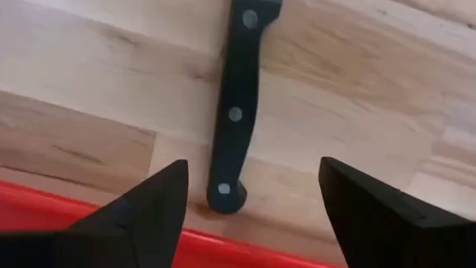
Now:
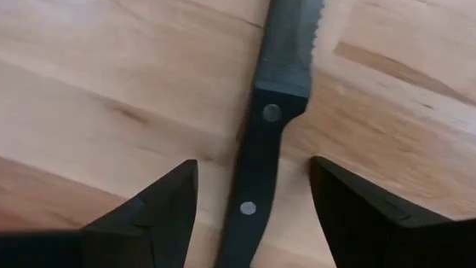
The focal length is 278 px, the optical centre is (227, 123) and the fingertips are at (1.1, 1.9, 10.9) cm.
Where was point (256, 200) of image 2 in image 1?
[242, 105]
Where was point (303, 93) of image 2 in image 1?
out of view
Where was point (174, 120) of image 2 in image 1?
[165, 41]
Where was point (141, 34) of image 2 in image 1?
out of view
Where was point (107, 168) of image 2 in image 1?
[106, 94]
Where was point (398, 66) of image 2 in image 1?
out of view
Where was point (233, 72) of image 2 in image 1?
out of view
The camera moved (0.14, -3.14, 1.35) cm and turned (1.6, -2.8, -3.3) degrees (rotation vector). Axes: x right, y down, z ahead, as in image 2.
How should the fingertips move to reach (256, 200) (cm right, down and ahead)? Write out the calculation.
In image 1: (242, 105)
Lens distortion: small
With the camera's turn undone = (242, 105) rotated by (-1.6, 2.8, 3.3) degrees = (256, 114)
Shift in y = 114 − 200 = -86 px
Pixels from centre = 114 − 123 = -9 px
Depth = (focal length × move down − pixels from centre × move ahead) / shift = (278 × (-3.14) − (-9) × 1.35) / (-86) = (-872.92 − (-12.15)) / (-86) = -860.77 / (-86) = 10.0 cm
Right of the camera = (x − centre x) × depth / focal length = (256 − 227) × 10.0 / 278 = 1.0 cm
Down from the camera = (y − centre y) × depth / focal length = (200 − 123) × 10.0 / 278 = 2.8 cm
From the fingertips = (right, down, depth) − fingertips = (1.0, 2.8, 10.0) − (1.1, 1.9, 10.9) = (-0.1, 0.9, -0.9) cm
Would closing now pinch that exact spot? yes
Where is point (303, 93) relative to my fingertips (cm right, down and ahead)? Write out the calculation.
In image 1: out of view, so can't triangulate
Depth by eye ≈ 8.9 cm
Right of the camera = (x − centre x) × depth / focal length = (303 − 227) × 8.9 / 278 = 2.4 cm
Down from the camera = (y − centre y) × depth / focal length = (93 − 123) × 8.9 / 278 = -1.0 cm
From the fingertips = (right, down, depth) − fingertips = (2.4, -1.0, 8.9) − (1.1, 1.9, 10.9) = (1.3, -2.9, -2.0) cm
Would closing now pinch that exact spot? no
